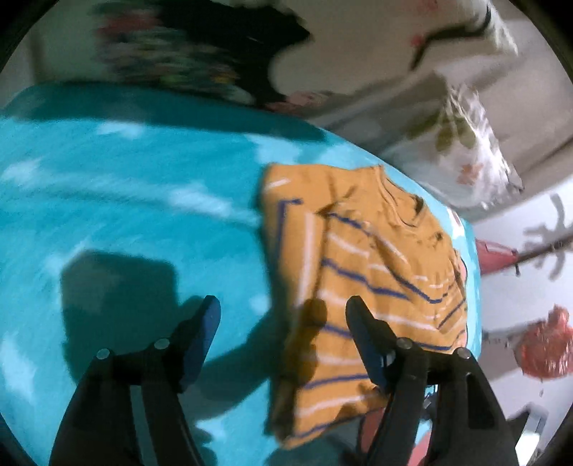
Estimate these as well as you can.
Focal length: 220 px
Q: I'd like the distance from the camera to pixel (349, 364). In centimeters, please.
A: Maybe 14.3 cm.
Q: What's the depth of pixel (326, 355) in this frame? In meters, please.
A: Roughly 0.133 m.
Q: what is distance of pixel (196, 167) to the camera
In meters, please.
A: Its depth is about 0.157 m.
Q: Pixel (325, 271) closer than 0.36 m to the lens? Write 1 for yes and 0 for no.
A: 1
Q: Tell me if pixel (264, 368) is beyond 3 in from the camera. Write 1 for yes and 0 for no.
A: 1
